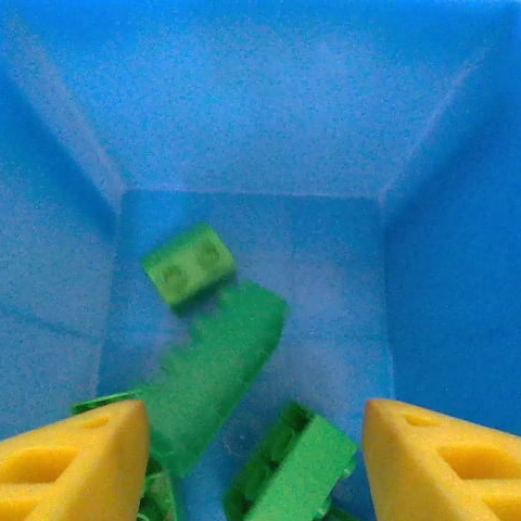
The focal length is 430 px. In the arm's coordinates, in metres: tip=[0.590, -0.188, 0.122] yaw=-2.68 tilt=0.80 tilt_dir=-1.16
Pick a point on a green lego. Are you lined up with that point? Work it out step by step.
Green lego: at (195, 261)
Going straight down, the gripper lands at: (243, 419)
Gap right in the image ≈ -0.021 m
Gap up in the image ≈ 0.062 m
Image right, in the arm's axes = (cos(yaw), sin(yaw)) = (cos(-2.68), sin(-2.68)) = (-0.895, -0.445)
Image up, in the arm's axes = (-sin(yaw), cos(yaw)) = (0.445, -0.895)
Move = gap right * image right + gap up * image up = -0.021 * (-0.895, -0.445) + 0.062 * (0.445, -0.895) = (0.046, -0.046) m
Target = tip + move = (0.590, -0.188) + (0.046, -0.046) = (0.636, -0.234) m
Distance to move = sqrt(0.046^2 + (-0.046)^2) = 0.065 m
Lined up (within 0.02 m)? 0.065 >= 0.02, so no
